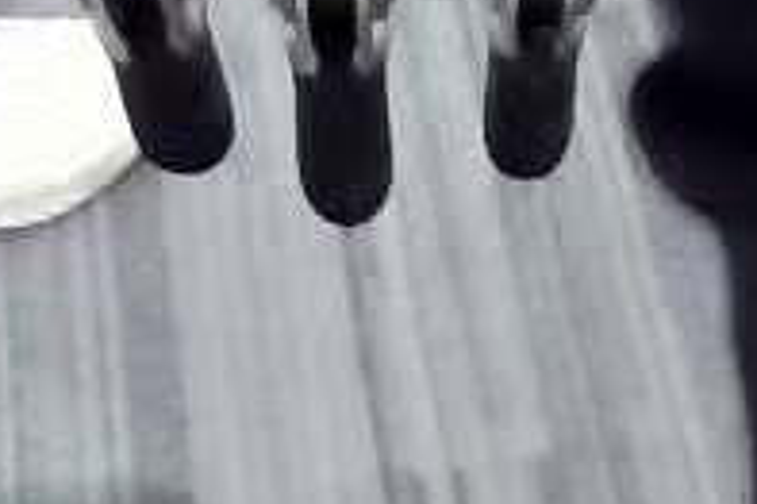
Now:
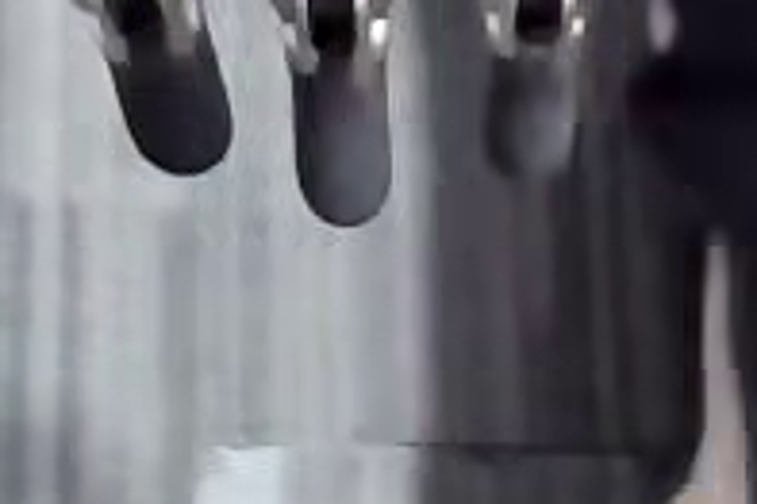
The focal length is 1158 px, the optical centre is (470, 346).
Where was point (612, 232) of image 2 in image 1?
out of view
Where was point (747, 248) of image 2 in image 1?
on the gripper
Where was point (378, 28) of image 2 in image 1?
on the gripper
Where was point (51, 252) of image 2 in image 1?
out of view
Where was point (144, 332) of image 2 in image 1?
out of view
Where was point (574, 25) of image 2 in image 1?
on the gripper
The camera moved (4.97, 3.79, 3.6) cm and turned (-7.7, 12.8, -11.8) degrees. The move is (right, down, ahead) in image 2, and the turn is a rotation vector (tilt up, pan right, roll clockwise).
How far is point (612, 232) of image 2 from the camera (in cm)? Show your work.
Match in image 1: out of view, so can't triangulate
Depth ≈ 73.1 cm
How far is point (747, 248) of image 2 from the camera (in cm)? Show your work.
Match in image 1: it moves with the camera, so can't triangulate
Depth ≈ 6.1 cm
